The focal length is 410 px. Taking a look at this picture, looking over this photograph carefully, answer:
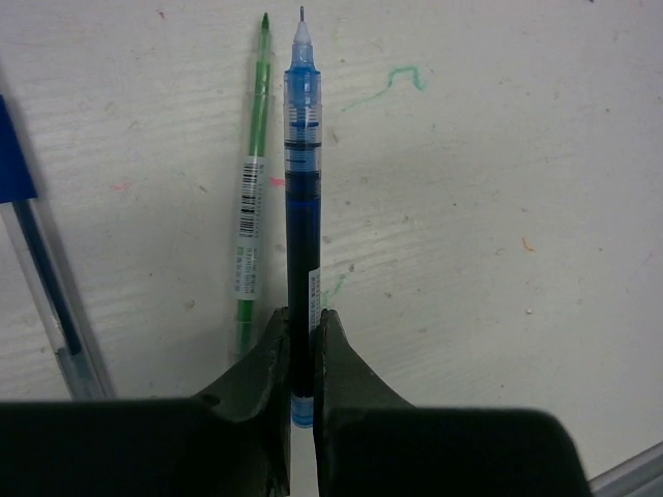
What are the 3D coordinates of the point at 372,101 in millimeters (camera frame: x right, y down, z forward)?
(13, -56, 150)

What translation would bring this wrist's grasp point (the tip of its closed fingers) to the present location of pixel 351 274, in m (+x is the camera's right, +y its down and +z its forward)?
(0.013, -0.015, 0.010)

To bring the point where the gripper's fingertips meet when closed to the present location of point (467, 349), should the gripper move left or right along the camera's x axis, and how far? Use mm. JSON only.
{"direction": "right", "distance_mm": 67}

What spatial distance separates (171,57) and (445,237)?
4.74 inches

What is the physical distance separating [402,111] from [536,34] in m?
0.071

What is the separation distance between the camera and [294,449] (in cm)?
16.2

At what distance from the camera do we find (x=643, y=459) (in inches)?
9.38

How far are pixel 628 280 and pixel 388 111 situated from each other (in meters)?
0.161

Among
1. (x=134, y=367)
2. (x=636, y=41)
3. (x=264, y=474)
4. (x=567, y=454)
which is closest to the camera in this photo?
(x=567, y=454)

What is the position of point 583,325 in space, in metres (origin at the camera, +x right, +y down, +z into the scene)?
(0.126, 0.038, 0.205)

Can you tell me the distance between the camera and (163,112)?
128 mm

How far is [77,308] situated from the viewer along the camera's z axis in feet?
0.421

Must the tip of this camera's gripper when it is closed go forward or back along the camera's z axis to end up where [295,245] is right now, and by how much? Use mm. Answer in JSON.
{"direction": "back", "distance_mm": 39}

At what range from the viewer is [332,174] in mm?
149

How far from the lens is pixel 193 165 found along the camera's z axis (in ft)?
0.436

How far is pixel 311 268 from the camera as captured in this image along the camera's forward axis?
112 millimetres

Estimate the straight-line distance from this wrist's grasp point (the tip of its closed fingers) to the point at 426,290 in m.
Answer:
0.051

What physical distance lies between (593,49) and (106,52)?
0.641ft

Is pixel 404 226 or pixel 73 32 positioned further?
pixel 404 226

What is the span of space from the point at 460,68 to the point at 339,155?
6.2cm

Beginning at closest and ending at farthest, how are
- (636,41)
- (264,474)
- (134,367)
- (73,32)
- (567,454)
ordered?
(567,454) → (264,474) → (73,32) → (134,367) → (636,41)

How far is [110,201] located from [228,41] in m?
0.064

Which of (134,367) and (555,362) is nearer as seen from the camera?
(134,367)

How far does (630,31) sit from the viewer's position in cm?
18.4

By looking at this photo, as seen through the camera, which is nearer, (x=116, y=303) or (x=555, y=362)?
(x=116, y=303)

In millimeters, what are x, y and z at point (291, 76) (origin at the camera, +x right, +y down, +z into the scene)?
(-11, -42, 96)

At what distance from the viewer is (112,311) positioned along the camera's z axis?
13.2 centimetres
